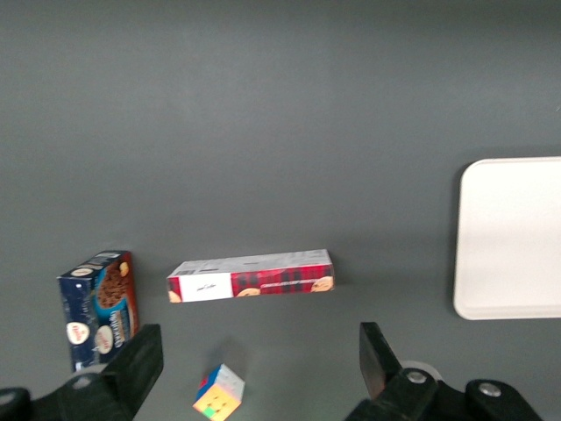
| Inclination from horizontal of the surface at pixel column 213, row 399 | 8 degrees |
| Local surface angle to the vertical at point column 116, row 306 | 5 degrees |
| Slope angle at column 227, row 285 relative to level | 3 degrees |
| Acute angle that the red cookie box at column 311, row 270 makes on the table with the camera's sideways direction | 5 degrees |
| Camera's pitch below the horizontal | 80 degrees |
